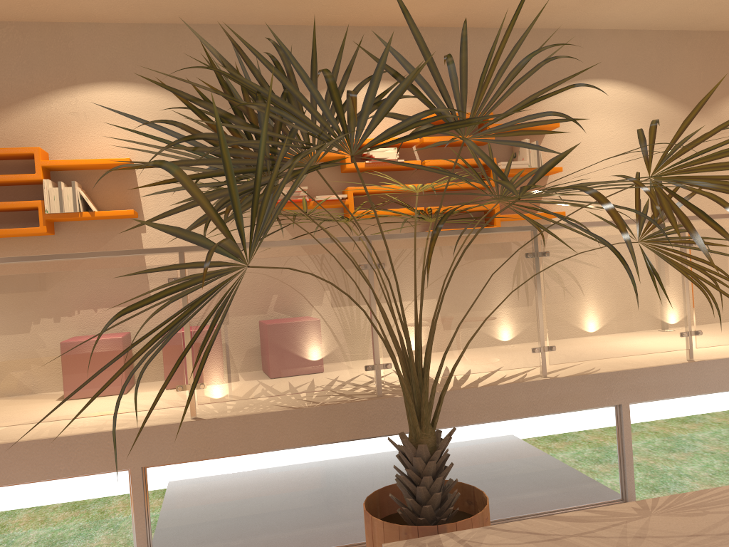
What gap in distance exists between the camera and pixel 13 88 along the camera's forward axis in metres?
4.39

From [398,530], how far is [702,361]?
2.36 meters

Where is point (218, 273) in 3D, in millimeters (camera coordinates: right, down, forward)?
(-400, -1, 1734)

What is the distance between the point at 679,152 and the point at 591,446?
2.01 metres

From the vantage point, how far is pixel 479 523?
271 cm

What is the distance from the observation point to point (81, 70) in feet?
14.7

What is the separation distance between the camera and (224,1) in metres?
4.31

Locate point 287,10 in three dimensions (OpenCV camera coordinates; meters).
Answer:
(-0.55, -1.89, 4.54)

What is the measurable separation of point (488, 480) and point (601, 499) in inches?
29.5

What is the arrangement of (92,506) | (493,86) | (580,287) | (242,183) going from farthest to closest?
(580,287) → (92,506) → (242,183) → (493,86)

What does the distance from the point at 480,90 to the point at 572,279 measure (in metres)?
1.79

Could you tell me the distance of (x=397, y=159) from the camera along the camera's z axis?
474 centimetres

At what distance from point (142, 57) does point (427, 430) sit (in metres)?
3.44

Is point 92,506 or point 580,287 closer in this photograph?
point 92,506

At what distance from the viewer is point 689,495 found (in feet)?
8.90

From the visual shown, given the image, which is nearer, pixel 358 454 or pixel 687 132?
pixel 358 454

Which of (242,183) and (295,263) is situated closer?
(242,183)

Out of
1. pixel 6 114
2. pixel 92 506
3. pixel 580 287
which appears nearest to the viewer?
pixel 92 506

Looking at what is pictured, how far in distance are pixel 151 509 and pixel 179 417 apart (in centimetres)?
47

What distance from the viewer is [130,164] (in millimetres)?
2510

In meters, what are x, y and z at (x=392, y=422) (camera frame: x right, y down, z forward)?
(0.15, 0.81, 3.46)

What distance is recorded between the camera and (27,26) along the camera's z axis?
4.41m

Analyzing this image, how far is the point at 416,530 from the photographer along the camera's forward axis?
2626 millimetres
